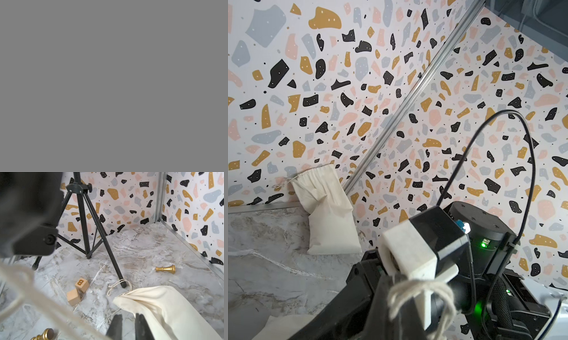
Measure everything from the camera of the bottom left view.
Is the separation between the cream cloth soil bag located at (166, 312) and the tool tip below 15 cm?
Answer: no
